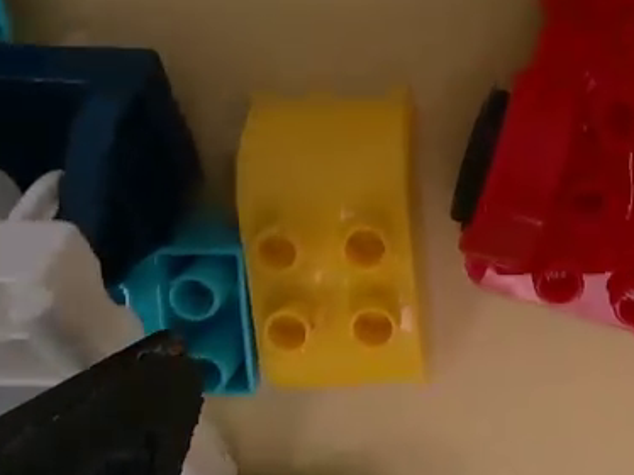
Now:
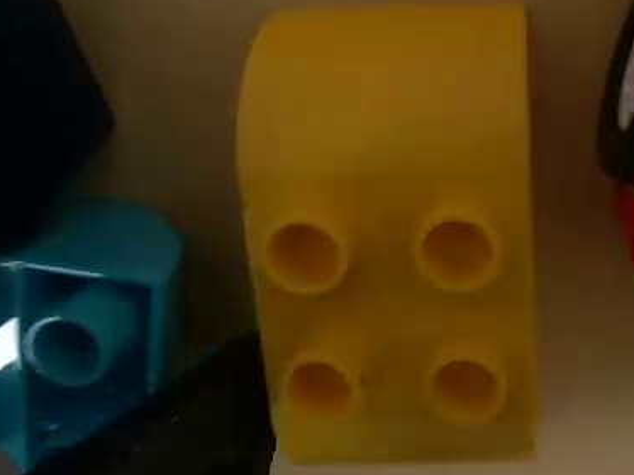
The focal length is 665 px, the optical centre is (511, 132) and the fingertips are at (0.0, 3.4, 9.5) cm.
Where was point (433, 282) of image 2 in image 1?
[352, 268]
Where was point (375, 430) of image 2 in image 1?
[322, 359]
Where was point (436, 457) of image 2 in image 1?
[360, 375]
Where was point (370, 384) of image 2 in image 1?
[317, 329]
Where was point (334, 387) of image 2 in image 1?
[297, 331]
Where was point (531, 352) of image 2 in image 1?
[414, 310]
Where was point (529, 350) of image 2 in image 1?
[413, 309]
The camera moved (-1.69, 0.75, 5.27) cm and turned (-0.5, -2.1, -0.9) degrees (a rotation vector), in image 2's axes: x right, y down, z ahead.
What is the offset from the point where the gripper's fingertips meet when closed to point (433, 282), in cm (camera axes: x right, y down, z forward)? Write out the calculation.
Match in image 1: (352, 268)
Lens distortion: small
Without the rotation = (352, 268) rotated by (0.5, 2.1, 0.9) degrees = (376, 259)
Disparity in x = 376 - 433 = -57 px
Pixels from centre = 376 - 511 = -135 px
Depth = (focal length * move right - pixels from centre * move ahead) / disparity = (665 * (-1.69) - (-135) * 5.27) / (-57) = (-1123.85 - (-711.45)) / (-57) = -412.4 / (-57) = 7.2 cm
Right of the camera = (x - centre x) * depth / focal length = (433 - 511) * 7.2 / 665 = -0.8 cm
Down from the camera = (y - centre y) * depth / focal length = (282 - 132) * 7.2 / 665 = 1.6 cm
Offset = (right, down, depth) - fingertips = (-0.8, 1.6, 7.2) - (0.0, 3.4, 9.5) = (-0.8, -1.8, -2.3) cm
Would closing now pinch that exact spot? no
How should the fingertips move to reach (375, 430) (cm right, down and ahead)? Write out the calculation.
Match in image 1: (322, 359)
Lens distortion: small
Without the rotation = (322, 359) rotated by (0.5, 2.1, 0.9) degrees = (345, 348)
Disparity in y = 348 - 430 = -82 px
Pixels from centre = 348 - 132 = 216 px
Depth = (focal length * move down - pixels from centre * move ahead) / disparity = (665 * 0.75 - 216 * 5.27) / (-82) = (498.75 - 1138.32) / (-82) = -639.57 / (-82) = 7.8 cm
Right of the camera = (x - centre x) * depth / focal length = (375 - 511) * 7.8 / 665 = -1.6 cm
Down from the camera = (y - centre y) * depth / focal length = (430 - 132) * 7.8 / 665 = 3.5 cm
Offset = (right, down, depth) - fingertips = (-1.6, 3.5, 7.8) - (0.0, 3.4, 9.5) = (-1.6, 0.1, -1.7) cm
Would closing now pinch that exact spot? yes
